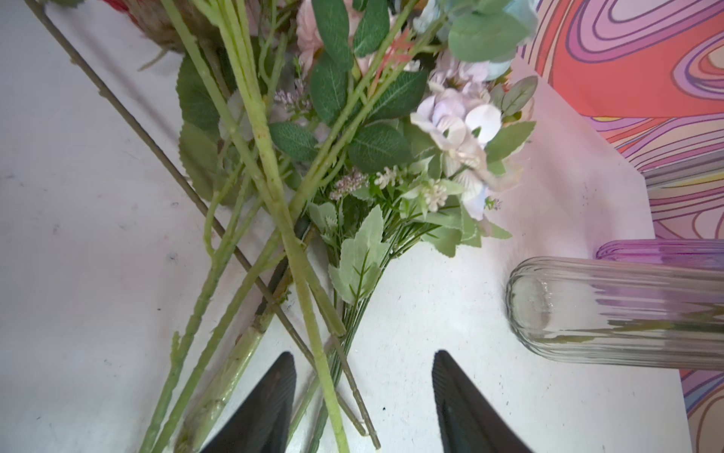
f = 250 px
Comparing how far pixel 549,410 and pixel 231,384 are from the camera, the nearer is pixel 231,384.
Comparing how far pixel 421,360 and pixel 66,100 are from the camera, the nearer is pixel 66,100.
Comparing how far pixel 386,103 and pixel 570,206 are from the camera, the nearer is pixel 386,103.
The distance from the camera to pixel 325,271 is 7.8 inches.
